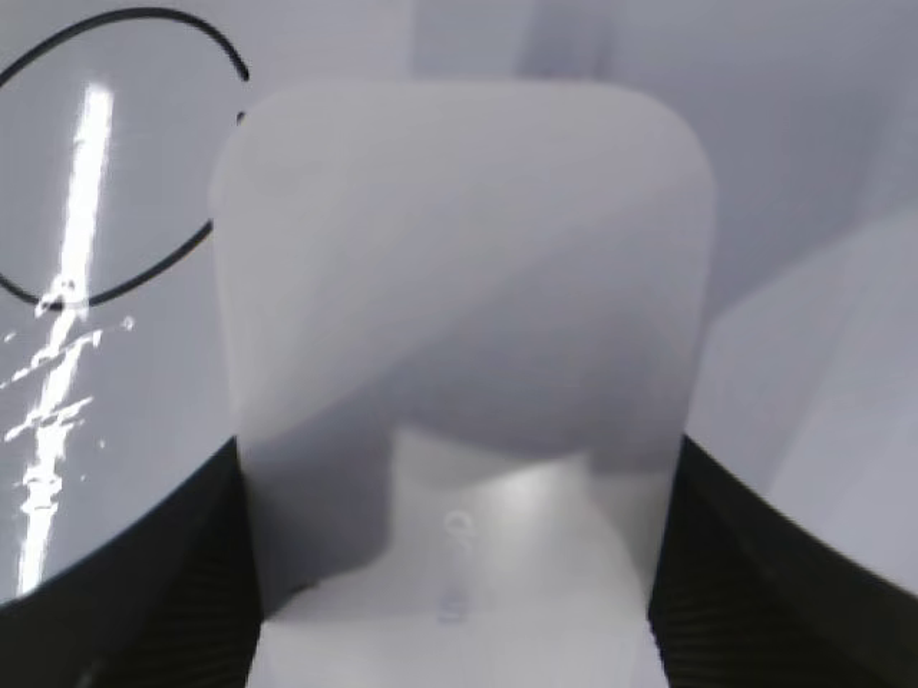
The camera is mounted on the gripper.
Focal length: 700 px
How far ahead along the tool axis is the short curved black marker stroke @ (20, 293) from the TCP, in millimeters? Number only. 68
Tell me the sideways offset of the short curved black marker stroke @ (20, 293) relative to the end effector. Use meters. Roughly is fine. left 0.11
